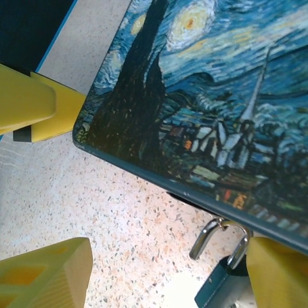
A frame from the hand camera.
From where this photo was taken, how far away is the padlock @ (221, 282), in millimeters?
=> 109 millimeters
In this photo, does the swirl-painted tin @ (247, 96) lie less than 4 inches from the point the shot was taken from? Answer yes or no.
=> yes
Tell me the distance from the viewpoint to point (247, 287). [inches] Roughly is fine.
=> 5 inches
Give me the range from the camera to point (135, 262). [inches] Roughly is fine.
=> 7 inches
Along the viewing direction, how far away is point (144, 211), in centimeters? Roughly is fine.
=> 18 centimeters
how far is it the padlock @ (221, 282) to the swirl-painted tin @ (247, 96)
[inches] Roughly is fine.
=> 3 inches
